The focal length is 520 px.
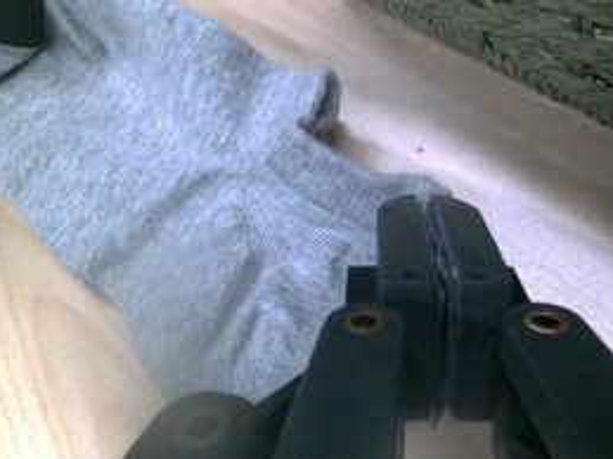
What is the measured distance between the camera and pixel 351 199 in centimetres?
10.5

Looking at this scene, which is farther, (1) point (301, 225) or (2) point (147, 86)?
(2) point (147, 86)

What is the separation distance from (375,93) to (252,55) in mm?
35

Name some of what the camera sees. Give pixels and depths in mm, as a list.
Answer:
- sock [162,162]: 132 mm

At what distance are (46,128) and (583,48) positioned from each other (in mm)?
144

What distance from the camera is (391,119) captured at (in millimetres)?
136

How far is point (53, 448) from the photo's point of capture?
13.7 centimetres

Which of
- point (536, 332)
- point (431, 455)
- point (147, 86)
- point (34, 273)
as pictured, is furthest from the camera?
point (34, 273)

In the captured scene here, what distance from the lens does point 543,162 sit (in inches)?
4.47

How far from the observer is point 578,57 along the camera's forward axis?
10.0 centimetres

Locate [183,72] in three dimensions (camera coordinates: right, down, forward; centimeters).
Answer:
(-3.1, -4.0, 13.4)

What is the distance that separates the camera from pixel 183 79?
0.13 metres

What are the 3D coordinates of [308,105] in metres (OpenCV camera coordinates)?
(0.001, -0.028, 0.116)

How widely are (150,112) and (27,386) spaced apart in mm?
80

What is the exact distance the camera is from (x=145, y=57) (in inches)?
5.55

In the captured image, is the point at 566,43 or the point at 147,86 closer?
the point at 566,43

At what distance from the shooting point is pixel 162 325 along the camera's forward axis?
0.11 meters
